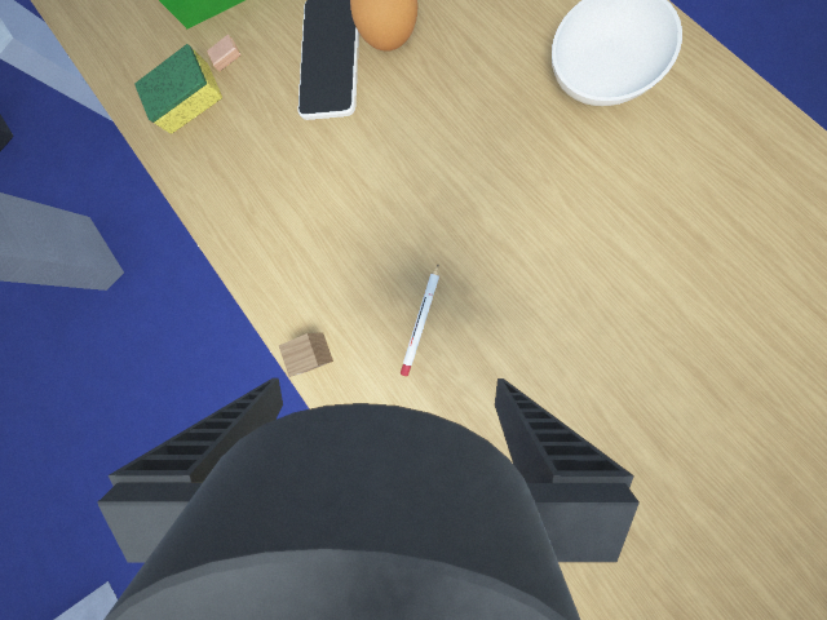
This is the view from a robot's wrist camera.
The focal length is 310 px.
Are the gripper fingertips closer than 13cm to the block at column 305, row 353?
no
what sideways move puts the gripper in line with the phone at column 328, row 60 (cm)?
Something like 8.4cm to the left.
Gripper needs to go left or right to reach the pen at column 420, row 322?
I'm going with right.
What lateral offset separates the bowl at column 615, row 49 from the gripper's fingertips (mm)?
Maybe 202mm to the right.
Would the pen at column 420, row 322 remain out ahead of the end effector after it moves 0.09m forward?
yes
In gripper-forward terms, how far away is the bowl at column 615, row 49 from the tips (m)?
Approx. 0.251m.
